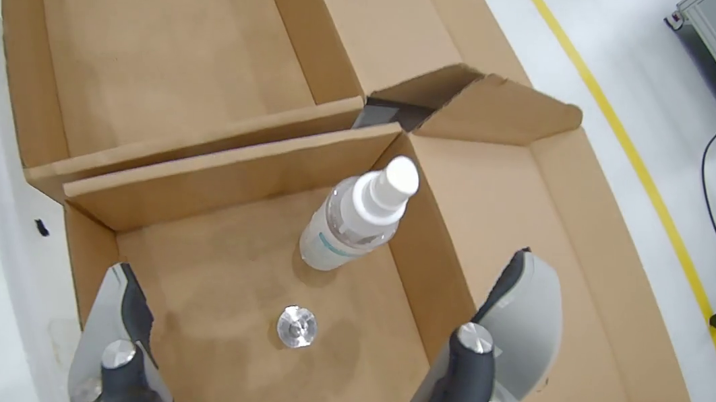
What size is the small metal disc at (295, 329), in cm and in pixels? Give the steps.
Actual size ≈ 3.0 cm
Edges: (287, 346), (306, 309)
Size in pixels = sqrt((306 - 287)^2 + (346 - 309)^2) = 42 px
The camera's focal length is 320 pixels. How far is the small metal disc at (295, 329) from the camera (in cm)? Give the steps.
Distance from the camera = focal length * actual size / size in pixels = 320 * 3.0 / 42 = 22.9 cm
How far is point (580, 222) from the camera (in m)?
0.318
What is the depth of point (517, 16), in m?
1.329
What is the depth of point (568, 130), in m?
0.325
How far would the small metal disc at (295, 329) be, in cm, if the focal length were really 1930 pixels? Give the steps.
Distance from the camera = focal length * actual size / size in pixels = 1930 * 3.0 / 42 = 137.9 cm
